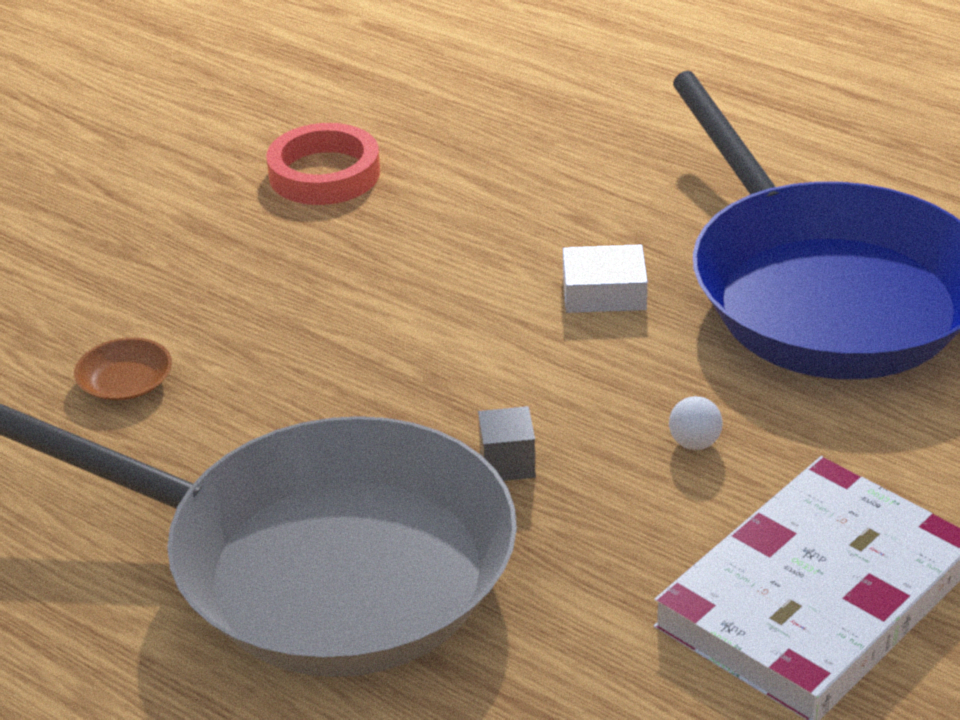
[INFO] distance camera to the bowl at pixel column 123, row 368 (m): 1.53
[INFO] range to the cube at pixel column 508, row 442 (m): 1.39
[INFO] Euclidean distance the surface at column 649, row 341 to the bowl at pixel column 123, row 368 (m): 0.42
